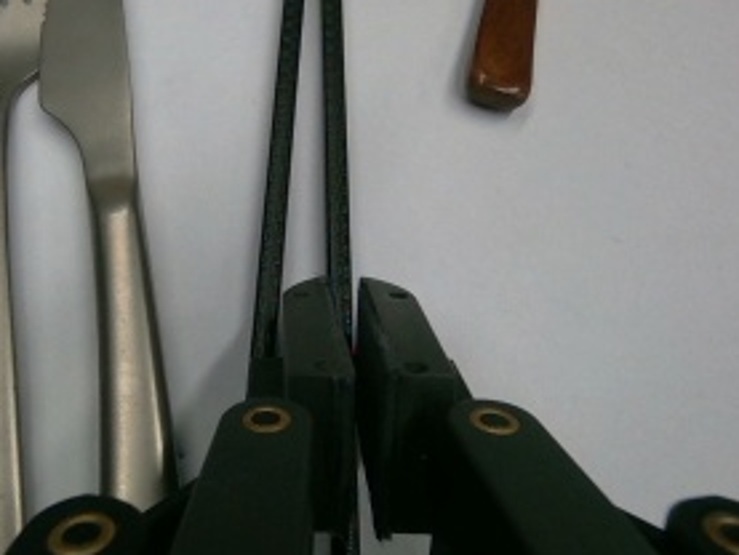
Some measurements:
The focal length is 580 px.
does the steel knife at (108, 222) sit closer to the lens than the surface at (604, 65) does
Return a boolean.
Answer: true
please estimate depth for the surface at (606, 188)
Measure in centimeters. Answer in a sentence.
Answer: The distance from the camera to the surface at (606, 188) is 14.5 centimeters.
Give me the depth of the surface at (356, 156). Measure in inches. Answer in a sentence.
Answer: Measured from the camera, the surface at (356, 156) is 5.4 inches away.
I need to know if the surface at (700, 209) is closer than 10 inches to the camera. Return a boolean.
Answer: true
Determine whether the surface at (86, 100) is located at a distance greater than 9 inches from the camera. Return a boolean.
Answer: false
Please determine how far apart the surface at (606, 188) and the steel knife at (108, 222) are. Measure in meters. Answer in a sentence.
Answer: The direct distance between the surface at (606, 188) and the steel knife at (108, 222) works out to 0.114 meters.
